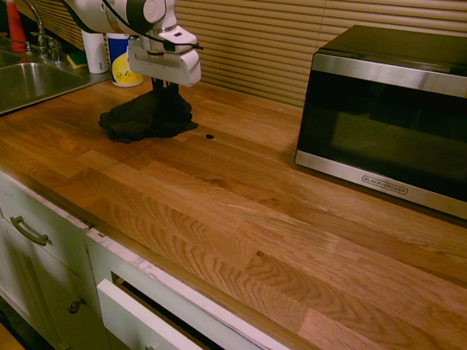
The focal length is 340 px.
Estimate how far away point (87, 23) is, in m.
0.656
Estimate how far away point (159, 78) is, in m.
0.798
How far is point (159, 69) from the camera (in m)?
0.780
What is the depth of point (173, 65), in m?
0.748
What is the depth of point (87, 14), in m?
0.639
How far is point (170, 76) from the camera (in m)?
0.768
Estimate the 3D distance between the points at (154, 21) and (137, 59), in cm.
18.6
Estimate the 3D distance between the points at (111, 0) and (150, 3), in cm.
7.0
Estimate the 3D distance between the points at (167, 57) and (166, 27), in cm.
6.5
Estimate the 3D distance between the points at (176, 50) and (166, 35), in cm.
4.0
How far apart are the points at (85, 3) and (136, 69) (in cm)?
22.2
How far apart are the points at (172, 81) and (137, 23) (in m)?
0.181
